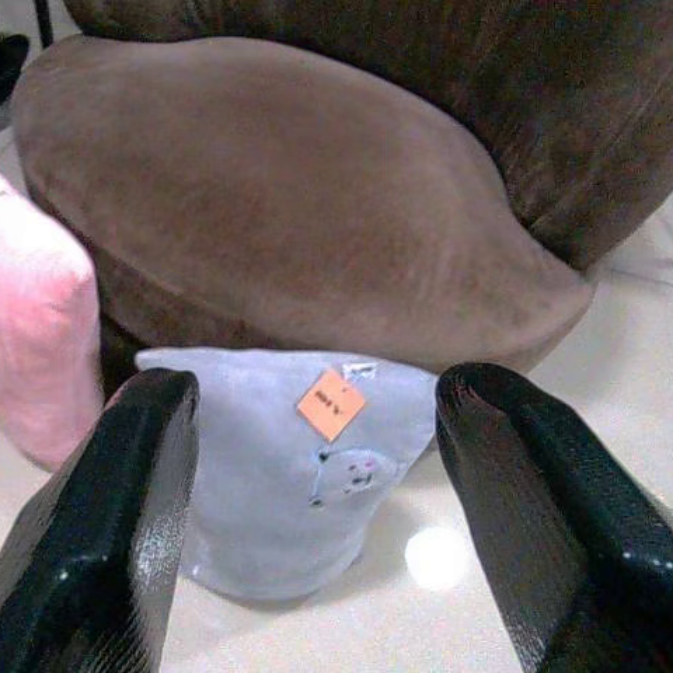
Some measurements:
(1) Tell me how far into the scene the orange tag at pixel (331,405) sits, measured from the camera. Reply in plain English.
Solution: The camera is 50.0 centimetres from the orange tag at pixel (331,405).
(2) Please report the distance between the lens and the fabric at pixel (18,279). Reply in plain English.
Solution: It's 57.4 centimetres away.
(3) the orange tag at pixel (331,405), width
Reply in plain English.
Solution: I'd put it at 4.6 centimetres.
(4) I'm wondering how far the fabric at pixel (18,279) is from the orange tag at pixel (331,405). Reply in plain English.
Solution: About 34.0 centimetres, straight-line.
